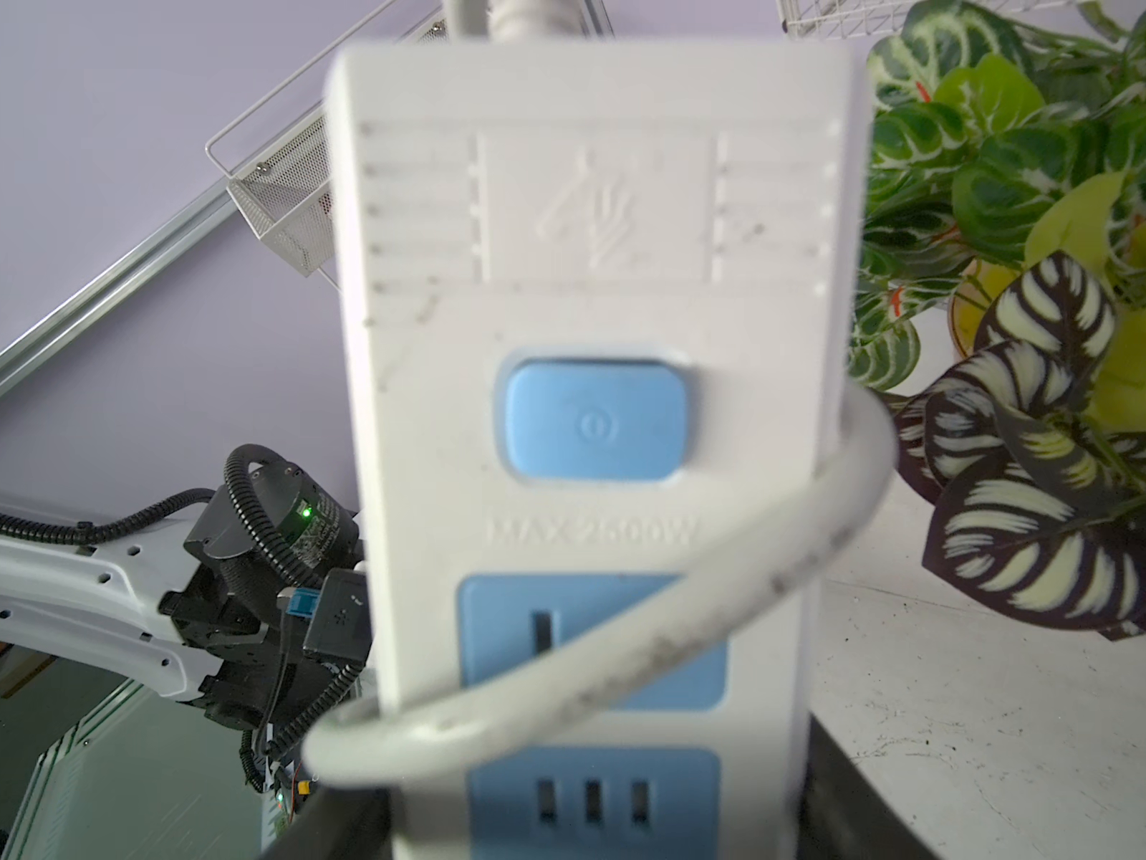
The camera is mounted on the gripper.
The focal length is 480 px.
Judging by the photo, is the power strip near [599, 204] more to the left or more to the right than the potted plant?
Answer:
left
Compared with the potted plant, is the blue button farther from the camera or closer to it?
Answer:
closer
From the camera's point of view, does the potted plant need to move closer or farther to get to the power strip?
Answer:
closer
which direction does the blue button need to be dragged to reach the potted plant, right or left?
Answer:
right
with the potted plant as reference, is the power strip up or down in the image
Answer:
up
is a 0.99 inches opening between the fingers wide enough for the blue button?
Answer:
yes
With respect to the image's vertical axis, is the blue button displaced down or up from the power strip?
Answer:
down
